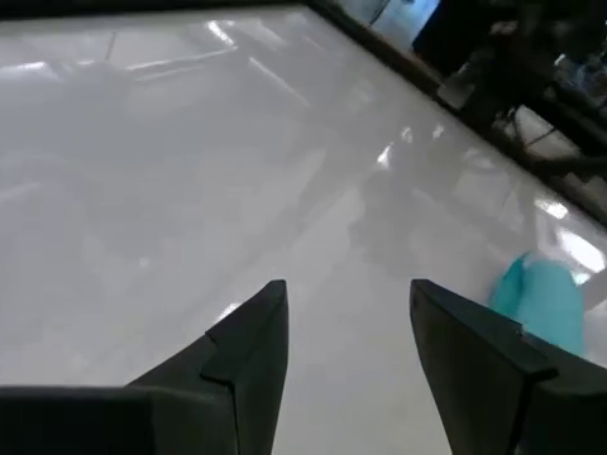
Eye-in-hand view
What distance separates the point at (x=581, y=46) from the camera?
About 48.2 cm
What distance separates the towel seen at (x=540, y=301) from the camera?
About 33.5 cm
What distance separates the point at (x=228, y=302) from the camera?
About 23.9 cm
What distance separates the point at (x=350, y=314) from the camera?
About 27.9 cm
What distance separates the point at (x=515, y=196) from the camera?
About 56.6 cm
